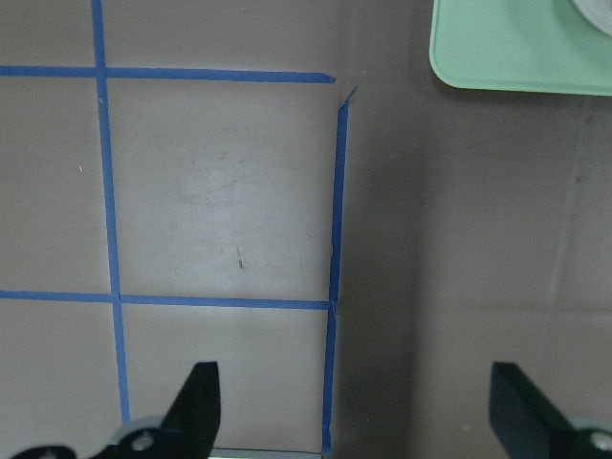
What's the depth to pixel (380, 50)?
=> 0.436 metres
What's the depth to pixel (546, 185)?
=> 0.464 metres
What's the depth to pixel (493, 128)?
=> 0.452 metres
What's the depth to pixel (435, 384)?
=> 0.523 metres
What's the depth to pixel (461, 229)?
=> 0.477 metres
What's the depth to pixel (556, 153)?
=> 0.456 metres
